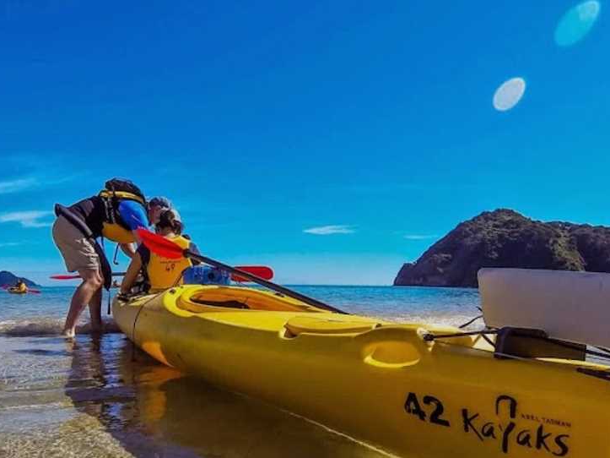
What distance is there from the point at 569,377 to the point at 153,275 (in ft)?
12.9

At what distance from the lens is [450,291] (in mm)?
39395

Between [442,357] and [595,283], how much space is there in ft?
1.92

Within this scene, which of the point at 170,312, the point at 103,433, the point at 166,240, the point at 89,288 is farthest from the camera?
the point at 89,288

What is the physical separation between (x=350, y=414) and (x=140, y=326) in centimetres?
256

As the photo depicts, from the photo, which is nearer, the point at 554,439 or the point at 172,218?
the point at 554,439

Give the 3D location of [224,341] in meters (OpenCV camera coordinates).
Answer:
(-0.42, 0.59, 2.85)

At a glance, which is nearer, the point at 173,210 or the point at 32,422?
the point at 32,422

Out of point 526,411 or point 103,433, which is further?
point 103,433

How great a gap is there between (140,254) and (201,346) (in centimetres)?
211

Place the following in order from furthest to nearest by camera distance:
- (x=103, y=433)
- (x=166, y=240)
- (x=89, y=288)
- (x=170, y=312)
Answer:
(x=89, y=288) > (x=166, y=240) > (x=170, y=312) > (x=103, y=433)

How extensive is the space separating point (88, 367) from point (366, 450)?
8.65 feet

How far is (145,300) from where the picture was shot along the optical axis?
14.5 ft

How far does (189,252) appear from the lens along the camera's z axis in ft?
15.3

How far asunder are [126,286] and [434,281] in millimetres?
75647

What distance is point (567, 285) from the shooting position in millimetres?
1581

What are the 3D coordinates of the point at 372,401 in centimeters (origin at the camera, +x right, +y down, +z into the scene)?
(25, 64, 202)

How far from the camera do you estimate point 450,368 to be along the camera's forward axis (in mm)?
1844

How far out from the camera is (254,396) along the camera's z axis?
2.72 m

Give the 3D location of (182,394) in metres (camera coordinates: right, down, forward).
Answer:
(-0.75, 1.01, 3.34)

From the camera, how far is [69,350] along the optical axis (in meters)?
4.99

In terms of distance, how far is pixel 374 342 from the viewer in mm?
2124

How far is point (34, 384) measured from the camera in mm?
3551
